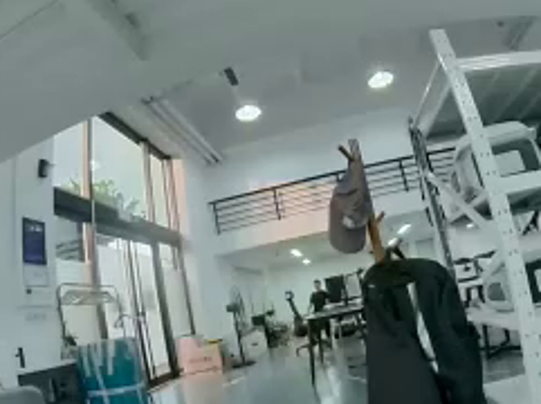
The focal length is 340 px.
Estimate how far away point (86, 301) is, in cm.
344.6
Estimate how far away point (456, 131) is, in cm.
151.4
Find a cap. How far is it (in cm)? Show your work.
Position in the image: (351, 207)
Edge pixels: (347, 252), (355, 163)
Size in the image = √((355 − 347)² + (252 − 163)²) = 89 px
True size ≈ 28.3 cm
Distance = focal length × true size / size in the image = 340 × 28.3 / 89 = 108.1 cm
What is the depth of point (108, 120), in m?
4.65
